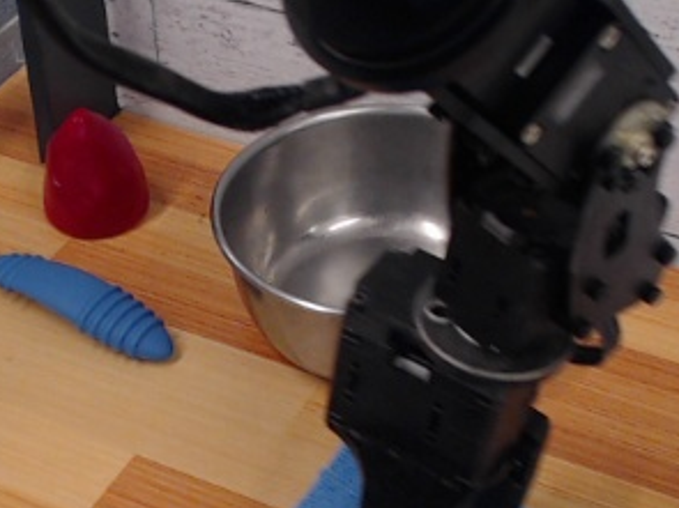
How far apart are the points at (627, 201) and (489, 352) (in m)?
0.053
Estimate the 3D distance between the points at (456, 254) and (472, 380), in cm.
3.1
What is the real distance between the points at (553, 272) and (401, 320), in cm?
4.3
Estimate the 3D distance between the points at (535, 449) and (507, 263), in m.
0.098
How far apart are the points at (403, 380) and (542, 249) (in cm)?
5.9
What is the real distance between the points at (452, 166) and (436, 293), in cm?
3.3
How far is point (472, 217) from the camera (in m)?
0.323
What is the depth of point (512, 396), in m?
0.348
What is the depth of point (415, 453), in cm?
36.9
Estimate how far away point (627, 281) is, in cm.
32.9
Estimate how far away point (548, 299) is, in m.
0.326
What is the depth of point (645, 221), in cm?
31.5
